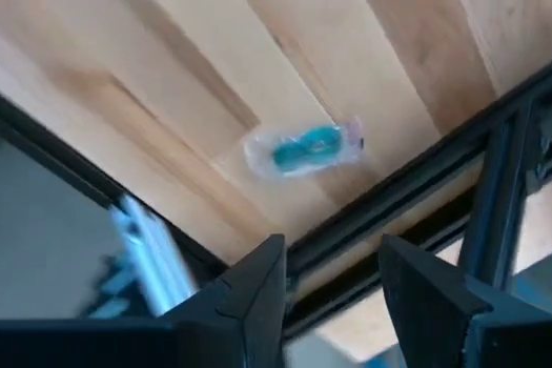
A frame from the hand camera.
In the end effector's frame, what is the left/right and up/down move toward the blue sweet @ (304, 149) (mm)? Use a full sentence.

Move 12 millimetres to the left and 2 millimetres up to align with the blue sweet @ (304, 149).

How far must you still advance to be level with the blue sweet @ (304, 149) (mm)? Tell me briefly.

118 millimetres forward.

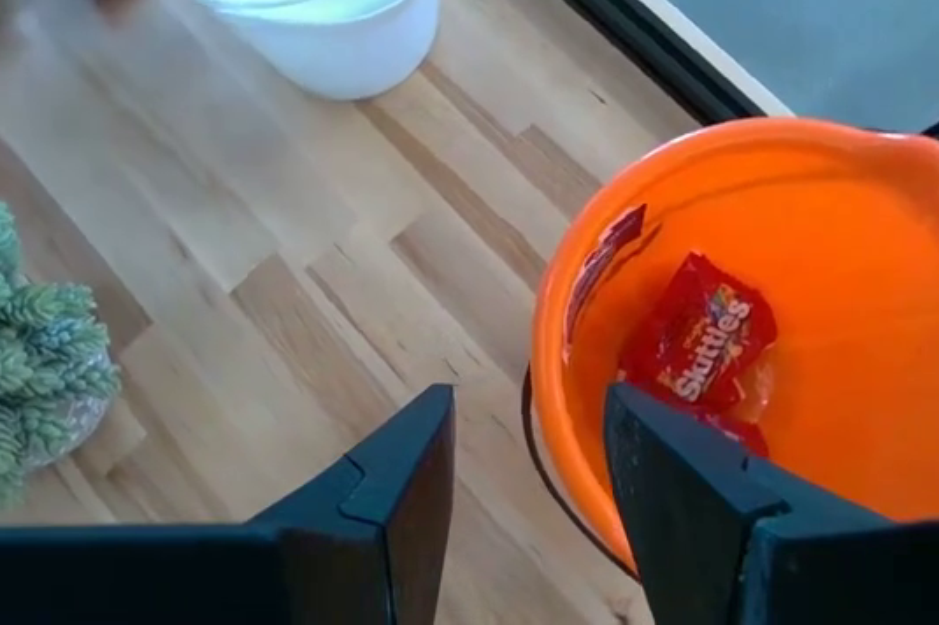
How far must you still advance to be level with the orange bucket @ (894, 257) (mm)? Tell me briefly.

114 millimetres forward.

